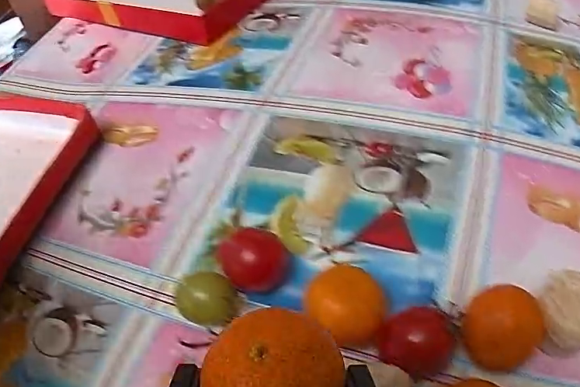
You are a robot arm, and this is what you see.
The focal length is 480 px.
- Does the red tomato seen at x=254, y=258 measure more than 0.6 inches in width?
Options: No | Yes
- Yes
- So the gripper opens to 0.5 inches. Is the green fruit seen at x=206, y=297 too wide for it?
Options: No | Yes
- Yes
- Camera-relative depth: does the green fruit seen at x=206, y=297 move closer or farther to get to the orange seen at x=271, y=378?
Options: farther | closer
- closer
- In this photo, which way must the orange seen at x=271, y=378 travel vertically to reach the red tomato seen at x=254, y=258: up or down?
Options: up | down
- up
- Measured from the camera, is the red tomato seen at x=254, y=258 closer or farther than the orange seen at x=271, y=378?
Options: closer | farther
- farther
